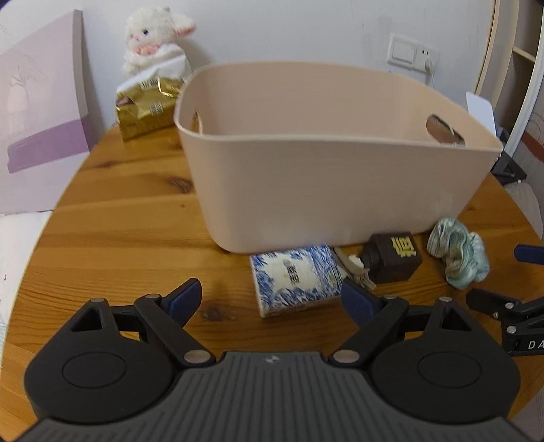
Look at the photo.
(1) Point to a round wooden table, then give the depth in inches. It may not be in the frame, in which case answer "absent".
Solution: 119,218, 10 inches
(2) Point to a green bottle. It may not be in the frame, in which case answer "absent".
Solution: absent
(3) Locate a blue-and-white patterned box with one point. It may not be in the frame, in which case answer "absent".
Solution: 294,281
